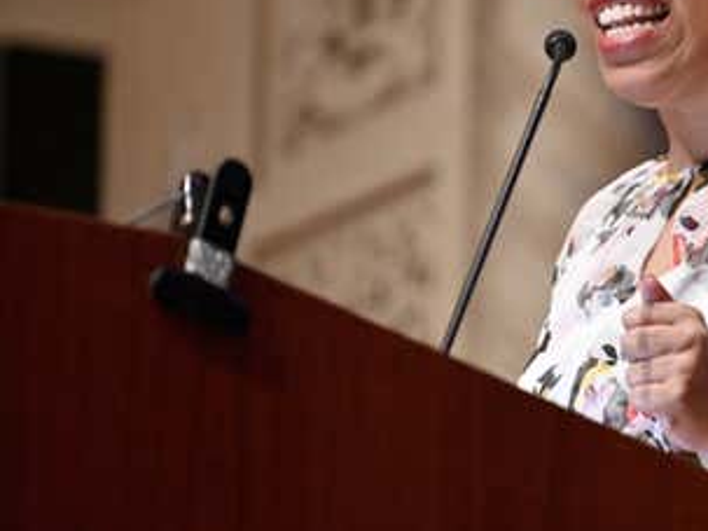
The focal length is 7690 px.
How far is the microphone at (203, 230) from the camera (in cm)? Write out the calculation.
Opposite edges: (232, 157), (224, 333)
Actual size across the view ≈ 10.2 cm
Apparent size = √((232 - 224)² + (333 - 157)²) = 176 px
Depth = focal length × actual size / apparent size = 7690 × 10.2 / 176 = 445.7 cm
